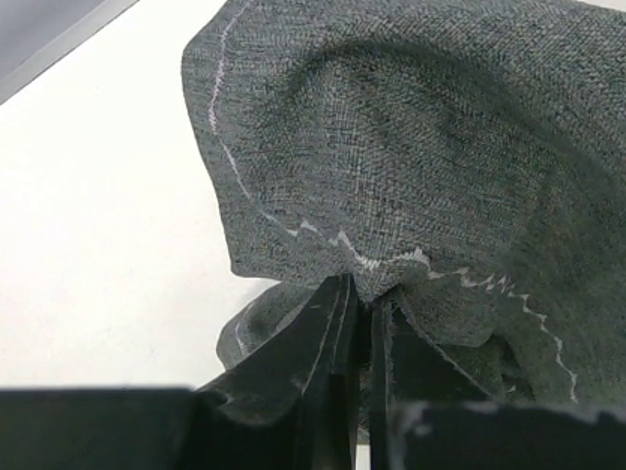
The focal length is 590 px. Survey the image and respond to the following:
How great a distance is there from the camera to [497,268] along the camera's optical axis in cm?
13.6

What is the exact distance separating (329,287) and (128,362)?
0.862 feet

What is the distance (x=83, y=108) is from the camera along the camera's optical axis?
15.29 inches

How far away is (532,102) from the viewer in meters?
0.119

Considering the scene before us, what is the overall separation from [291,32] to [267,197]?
1.55 inches

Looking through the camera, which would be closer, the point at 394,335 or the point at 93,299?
the point at 394,335

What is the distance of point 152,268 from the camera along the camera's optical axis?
1.183ft

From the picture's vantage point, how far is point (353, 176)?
0.124 metres

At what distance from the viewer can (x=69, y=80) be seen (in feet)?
1.293

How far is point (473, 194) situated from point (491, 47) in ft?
0.109

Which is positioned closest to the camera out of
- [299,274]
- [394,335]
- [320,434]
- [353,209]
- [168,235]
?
[320,434]

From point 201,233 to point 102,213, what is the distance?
0.224 feet

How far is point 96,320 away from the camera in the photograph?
1.205ft

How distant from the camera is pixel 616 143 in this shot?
4.70 inches

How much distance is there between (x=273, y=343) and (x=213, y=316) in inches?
10.02

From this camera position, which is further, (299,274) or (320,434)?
(299,274)

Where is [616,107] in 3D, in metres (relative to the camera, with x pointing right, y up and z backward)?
(0.064, 0.027, -0.115)

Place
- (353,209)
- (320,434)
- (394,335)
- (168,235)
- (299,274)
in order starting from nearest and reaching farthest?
(320,434) → (394,335) → (353,209) → (299,274) → (168,235)

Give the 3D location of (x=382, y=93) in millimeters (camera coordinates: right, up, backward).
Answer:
(15, 30, -125)

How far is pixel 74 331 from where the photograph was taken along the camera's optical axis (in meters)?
0.371

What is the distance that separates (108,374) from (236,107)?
0.271 m

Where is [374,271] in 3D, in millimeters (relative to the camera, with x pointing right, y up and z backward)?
(13, -8, -120)

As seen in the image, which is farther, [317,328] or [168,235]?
[168,235]
